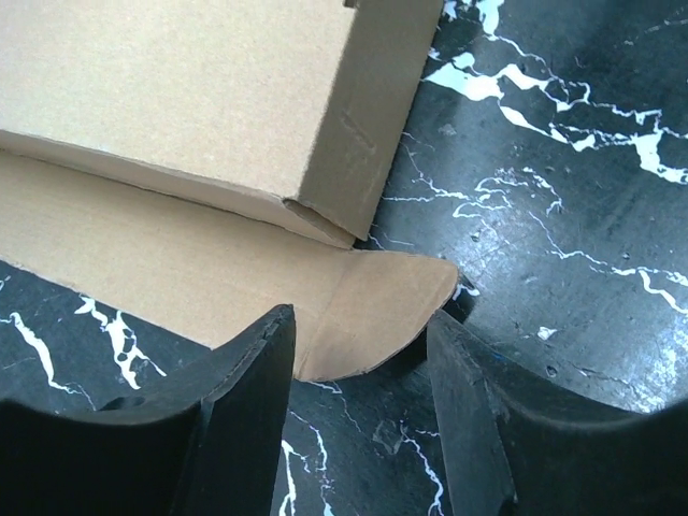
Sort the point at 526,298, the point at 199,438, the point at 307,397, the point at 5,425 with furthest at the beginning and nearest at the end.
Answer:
1. the point at 307,397
2. the point at 526,298
3. the point at 199,438
4. the point at 5,425

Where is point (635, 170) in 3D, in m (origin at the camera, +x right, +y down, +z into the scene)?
(0.103, -0.031, 0.158)

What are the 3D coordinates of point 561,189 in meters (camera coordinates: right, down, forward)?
(0.080, -0.025, 0.166)

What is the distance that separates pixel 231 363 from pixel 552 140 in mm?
141

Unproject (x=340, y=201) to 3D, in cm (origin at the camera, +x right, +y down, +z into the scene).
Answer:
(-0.1, -1.9, 15.8)

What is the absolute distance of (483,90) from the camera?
7.21 inches

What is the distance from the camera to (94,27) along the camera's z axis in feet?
0.579

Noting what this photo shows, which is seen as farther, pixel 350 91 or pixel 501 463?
pixel 350 91

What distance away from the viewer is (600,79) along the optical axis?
16.7 centimetres

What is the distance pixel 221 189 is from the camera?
15.0 centimetres

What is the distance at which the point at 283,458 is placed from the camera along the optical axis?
0.617ft

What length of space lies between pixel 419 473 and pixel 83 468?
0.480 feet

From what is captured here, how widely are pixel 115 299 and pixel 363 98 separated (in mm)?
141

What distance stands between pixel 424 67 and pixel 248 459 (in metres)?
0.166

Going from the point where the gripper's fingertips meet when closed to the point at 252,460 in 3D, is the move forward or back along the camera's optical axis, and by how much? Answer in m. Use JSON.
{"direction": "back", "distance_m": 0.055}

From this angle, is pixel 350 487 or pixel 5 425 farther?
pixel 350 487

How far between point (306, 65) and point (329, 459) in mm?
143

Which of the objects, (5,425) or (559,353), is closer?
(5,425)

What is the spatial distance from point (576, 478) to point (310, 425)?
149 mm

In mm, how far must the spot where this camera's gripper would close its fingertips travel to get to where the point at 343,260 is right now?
40

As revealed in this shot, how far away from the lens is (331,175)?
0.148 m

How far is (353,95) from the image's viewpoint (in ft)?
0.480

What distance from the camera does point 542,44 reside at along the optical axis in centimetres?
17.7

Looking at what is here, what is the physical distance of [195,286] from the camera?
200 mm

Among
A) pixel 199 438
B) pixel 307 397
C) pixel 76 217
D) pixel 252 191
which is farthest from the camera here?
pixel 76 217

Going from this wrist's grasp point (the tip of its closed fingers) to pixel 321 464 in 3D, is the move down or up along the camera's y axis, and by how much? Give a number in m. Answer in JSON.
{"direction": "down", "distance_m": 0.062}

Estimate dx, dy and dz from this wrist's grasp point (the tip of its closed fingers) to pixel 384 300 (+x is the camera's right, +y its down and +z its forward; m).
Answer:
(0.010, -0.004, 0.018)
